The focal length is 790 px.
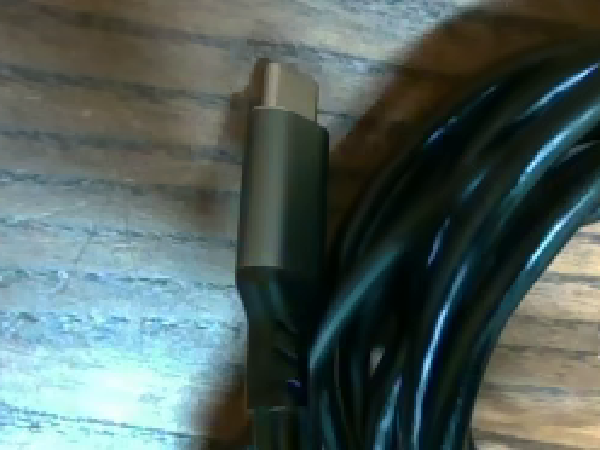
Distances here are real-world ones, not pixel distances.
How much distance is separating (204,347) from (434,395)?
4.1cm

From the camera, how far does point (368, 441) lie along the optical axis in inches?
4.08

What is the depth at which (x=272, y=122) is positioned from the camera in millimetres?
101

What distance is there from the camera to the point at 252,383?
0.331ft

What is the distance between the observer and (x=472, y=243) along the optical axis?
0.302 ft

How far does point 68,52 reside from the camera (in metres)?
0.11

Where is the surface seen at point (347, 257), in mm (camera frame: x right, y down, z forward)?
(7, 4, 106)

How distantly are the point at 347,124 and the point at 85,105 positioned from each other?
3.4 cm

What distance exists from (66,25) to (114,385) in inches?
2.06

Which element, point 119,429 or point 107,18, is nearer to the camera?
point 107,18

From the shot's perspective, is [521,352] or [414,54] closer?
[414,54]

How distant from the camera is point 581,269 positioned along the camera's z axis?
0.12 meters

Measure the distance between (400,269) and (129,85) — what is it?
42mm

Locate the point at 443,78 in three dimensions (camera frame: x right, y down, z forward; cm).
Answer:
(2.1, -2.1, 11.1)

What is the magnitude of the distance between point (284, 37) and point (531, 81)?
33 millimetres

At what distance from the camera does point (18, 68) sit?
107mm

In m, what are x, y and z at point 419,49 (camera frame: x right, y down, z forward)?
(0.017, -0.024, 0.110)

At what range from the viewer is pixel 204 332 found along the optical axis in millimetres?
123

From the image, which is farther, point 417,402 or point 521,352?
point 521,352

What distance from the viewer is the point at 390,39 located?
0.357ft
